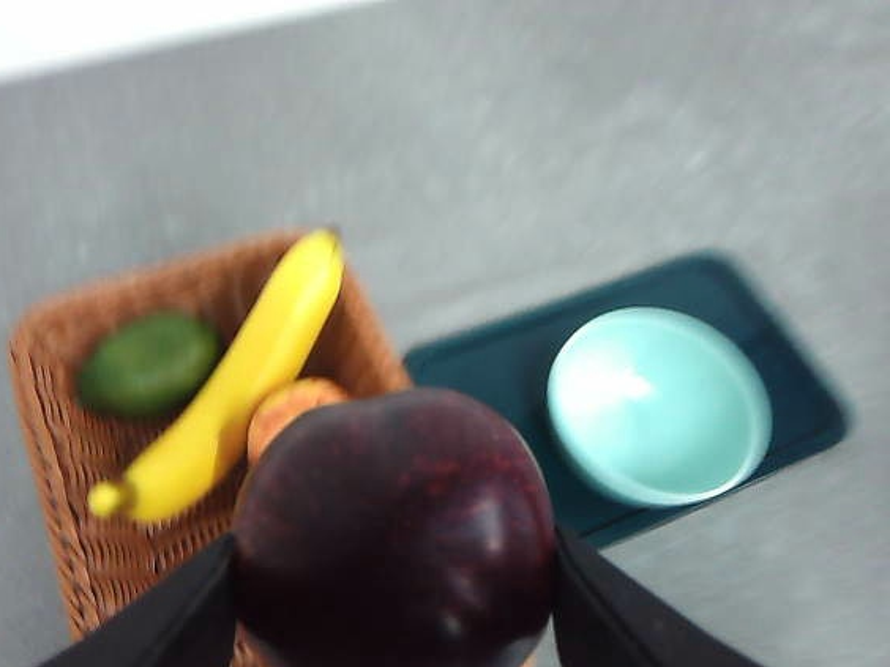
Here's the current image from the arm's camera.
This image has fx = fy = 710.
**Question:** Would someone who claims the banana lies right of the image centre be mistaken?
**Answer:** Yes.

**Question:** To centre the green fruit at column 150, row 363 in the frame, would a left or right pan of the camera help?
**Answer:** Left.

